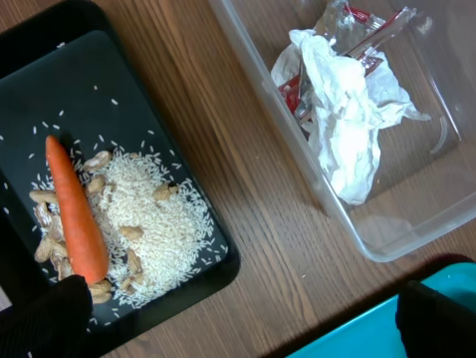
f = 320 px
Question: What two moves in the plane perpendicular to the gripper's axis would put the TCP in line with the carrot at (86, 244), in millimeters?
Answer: 139 mm to the left, 102 mm down

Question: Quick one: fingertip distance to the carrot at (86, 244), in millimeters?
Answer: ~233 mm

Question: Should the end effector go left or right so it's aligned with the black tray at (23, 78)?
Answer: Left

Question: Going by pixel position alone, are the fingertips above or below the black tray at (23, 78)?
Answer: Below

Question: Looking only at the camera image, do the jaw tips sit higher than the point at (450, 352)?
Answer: Yes

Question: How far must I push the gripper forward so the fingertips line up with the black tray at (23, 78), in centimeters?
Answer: ~23.1 cm

